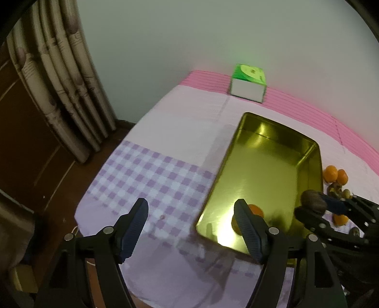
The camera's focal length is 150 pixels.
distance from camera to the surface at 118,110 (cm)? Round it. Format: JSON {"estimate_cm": 93}
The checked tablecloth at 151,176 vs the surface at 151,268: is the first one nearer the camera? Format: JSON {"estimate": false}
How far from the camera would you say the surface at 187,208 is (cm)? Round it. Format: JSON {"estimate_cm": 21}
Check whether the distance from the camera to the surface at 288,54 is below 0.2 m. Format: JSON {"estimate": false}
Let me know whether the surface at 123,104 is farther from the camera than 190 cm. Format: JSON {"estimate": false}
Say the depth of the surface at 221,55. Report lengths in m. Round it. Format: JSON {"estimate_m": 0.42}
